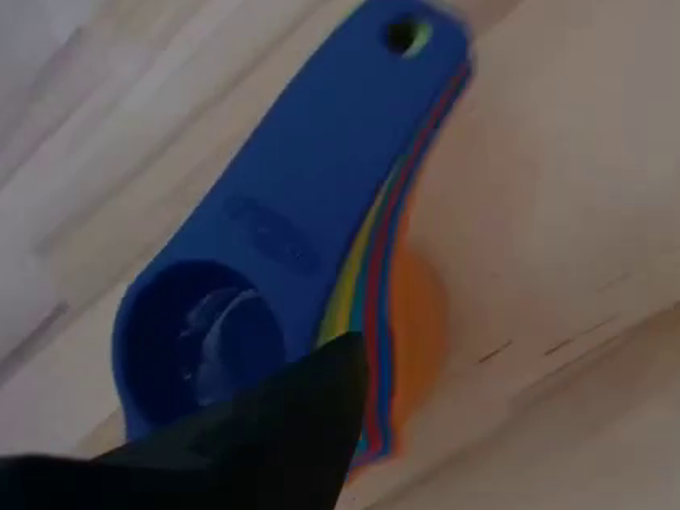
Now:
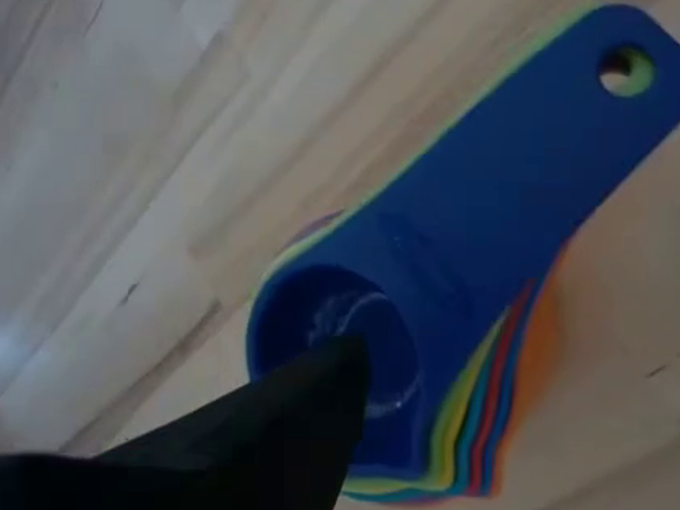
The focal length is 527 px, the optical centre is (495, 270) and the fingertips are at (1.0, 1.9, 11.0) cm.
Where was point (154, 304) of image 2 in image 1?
out of view
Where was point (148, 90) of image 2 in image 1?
out of view
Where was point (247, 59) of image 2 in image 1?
[109, 56]
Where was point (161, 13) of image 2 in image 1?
[15, 4]
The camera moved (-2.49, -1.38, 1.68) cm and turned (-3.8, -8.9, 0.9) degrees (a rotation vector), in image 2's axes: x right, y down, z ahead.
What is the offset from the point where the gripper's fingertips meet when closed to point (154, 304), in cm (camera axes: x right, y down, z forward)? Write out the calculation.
In image 1: out of view, so can't triangulate
Estimated depth ≈ 25.8 cm
Right of the camera = (x - centre x) × depth / focal length = (154 - 495) × 25.8 / 527 = -16.7 cm
Down from the camera = (y - centre y) × depth / focal length = (304 - 270) × 25.8 / 527 = 1.7 cm
From the fingertips = (right, down, depth) - fingertips = (-16.7, 1.7, 25.8) - (1.0, 1.9, 11.0) = (-17.7, -0.2, 14.8) cm
Between the fingers? no
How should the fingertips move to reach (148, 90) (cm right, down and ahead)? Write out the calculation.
In image 1: out of view, so can't triangulate
Estimated depth ≈ 24.0 cm
Right of the camera ≈ -16.0 cm
Down from the camera ≈ -8.3 cm
From the fingertips = (right, down, depth) - fingertips = (-16.0, -8.3, 24.0) - (1.0, 1.9, 11.0) = (-17.0, -10.2, 13.0) cm
Between the fingers? no
